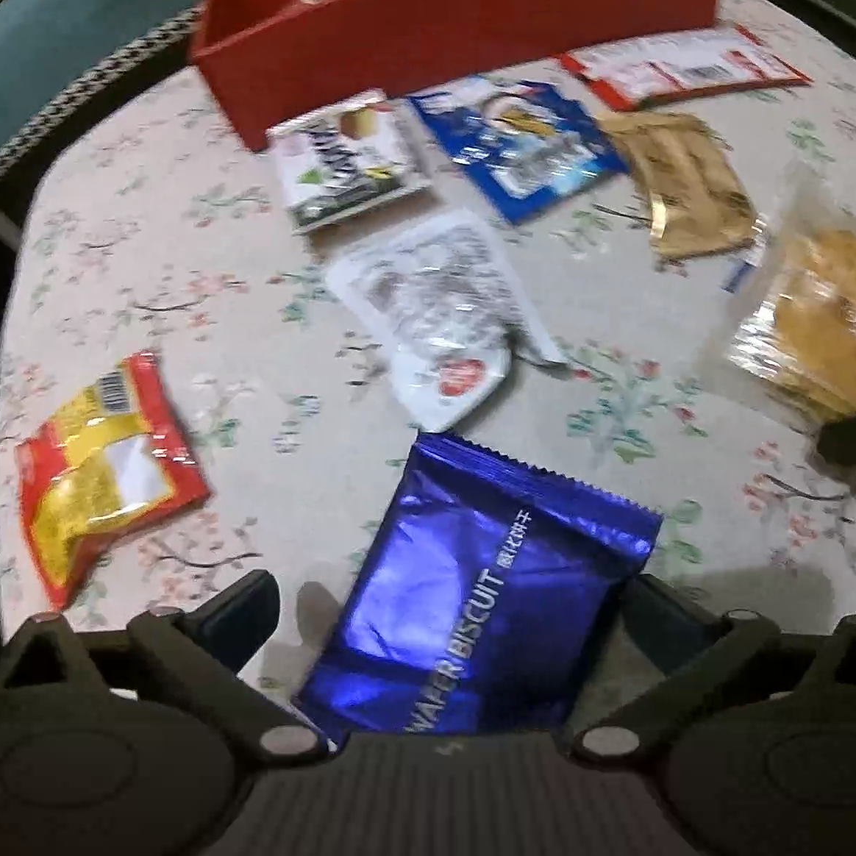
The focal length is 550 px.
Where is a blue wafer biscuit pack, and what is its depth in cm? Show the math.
Pixel: (482, 588)
Edges: (361, 565), (590, 671)
Span in pixels = √((590 − 361)² + (671 − 565)²) = 252 px
Real span ≈ 6.9 cm
Depth = focal length × real span / span in pixels = 550 × 6.9 / 252 = 15.1 cm
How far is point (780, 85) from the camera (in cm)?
20.6
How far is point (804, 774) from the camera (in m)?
0.045
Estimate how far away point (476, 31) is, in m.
0.211
